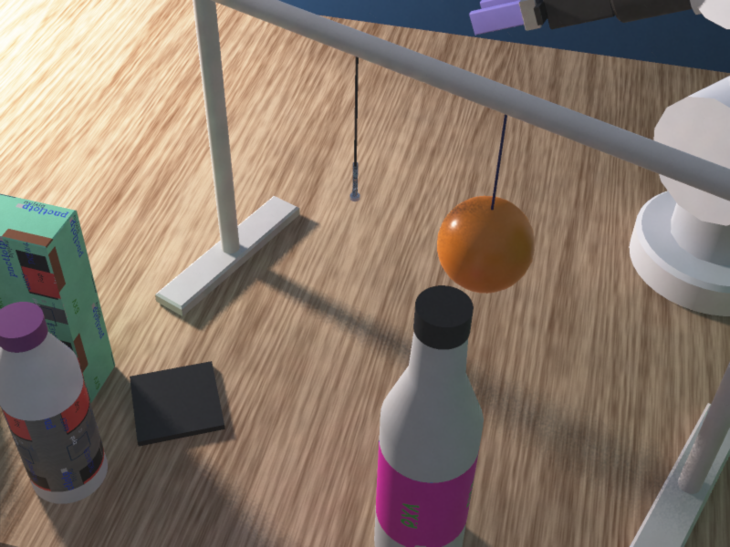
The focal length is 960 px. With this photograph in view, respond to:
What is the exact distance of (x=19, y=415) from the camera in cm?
59.9

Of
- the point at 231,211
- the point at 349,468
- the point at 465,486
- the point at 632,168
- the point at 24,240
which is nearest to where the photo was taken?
the point at 465,486

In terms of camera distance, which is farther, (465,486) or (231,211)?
(231,211)

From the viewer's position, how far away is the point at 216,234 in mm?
871

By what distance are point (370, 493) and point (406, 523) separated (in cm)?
9.5

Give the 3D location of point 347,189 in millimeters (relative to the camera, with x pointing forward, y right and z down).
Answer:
(922, -17, -81)

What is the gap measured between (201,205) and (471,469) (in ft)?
1.44

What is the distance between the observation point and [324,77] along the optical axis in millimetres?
1062

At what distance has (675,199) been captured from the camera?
77.8 cm

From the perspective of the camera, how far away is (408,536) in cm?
59.6

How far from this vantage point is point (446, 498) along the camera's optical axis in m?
0.56

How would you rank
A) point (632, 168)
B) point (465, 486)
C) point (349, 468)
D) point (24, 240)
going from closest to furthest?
point (465, 486) → point (24, 240) → point (349, 468) → point (632, 168)

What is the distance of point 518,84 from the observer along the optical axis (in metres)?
1.06

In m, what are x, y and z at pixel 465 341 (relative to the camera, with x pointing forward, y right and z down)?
(0.500, 0.053, 0.036)

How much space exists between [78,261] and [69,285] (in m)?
0.02

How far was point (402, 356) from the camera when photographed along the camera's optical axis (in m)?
0.77

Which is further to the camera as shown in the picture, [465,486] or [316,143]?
[316,143]

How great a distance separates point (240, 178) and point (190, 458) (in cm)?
32.6

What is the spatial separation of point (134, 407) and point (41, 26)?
1.968 feet

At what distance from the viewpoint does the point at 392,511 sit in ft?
1.93

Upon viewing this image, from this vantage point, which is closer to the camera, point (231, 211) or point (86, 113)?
point (231, 211)

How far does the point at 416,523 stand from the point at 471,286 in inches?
6.33

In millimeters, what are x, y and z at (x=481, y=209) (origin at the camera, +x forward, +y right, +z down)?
(632, 77, -43)
